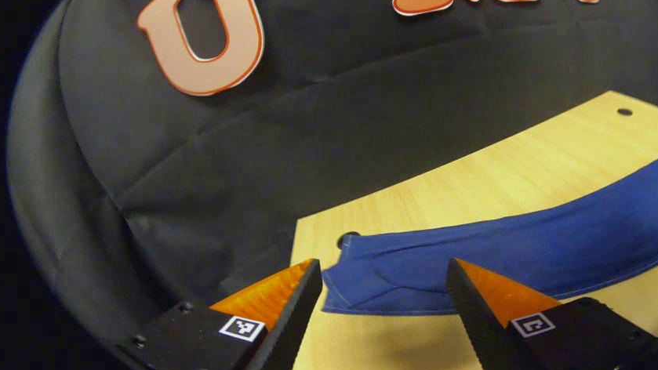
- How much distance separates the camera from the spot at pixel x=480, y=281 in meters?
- 0.105 m.
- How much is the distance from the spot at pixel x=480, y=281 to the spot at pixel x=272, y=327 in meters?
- 0.103 m.
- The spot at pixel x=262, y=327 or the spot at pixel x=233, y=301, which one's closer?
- The spot at pixel x=262, y=327.
